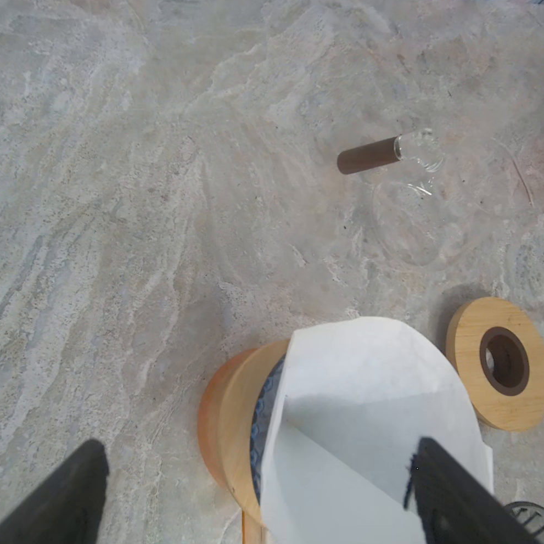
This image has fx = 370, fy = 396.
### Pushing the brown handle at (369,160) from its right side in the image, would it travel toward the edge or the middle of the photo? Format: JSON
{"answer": "the middle"}

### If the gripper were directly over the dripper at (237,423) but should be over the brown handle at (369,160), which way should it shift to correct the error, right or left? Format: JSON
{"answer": "right"}

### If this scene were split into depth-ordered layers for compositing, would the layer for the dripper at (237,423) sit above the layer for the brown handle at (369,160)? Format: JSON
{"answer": "yes"}

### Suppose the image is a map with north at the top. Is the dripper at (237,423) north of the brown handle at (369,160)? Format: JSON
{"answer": "no"}

